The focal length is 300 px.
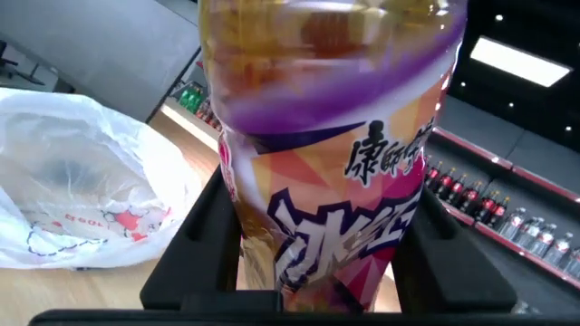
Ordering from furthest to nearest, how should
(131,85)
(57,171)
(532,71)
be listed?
(532,71), (131,85), (57,171)

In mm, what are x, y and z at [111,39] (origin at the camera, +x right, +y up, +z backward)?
(-422, 298, -702)

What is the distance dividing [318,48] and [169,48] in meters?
0.741

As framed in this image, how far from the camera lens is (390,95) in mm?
61

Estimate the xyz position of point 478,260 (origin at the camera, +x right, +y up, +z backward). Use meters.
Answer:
(0.048, -0.024, -0.074)

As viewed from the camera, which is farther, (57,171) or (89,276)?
(57,171)

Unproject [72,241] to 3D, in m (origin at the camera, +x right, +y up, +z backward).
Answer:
(-0.252, -0.091, -0.343)

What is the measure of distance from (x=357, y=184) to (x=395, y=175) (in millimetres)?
10

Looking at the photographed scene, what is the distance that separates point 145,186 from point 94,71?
1.188ft

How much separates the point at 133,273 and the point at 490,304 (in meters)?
0.435

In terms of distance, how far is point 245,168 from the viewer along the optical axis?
0.245 ft

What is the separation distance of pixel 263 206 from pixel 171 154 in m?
0.489

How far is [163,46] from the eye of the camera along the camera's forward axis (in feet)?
2.278

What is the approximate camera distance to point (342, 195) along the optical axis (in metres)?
0.072

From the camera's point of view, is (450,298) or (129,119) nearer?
(450,298)

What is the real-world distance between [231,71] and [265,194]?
3.1 centimetres

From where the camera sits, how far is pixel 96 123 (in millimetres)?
467

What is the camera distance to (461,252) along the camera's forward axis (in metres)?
0.076

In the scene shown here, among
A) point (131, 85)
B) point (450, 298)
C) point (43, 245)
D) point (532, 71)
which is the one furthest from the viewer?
point (532, 71)

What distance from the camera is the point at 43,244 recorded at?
0.327 metres

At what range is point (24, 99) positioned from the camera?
38.9 centimetres

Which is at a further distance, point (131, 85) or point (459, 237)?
point (131, 85)

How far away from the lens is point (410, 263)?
85mm
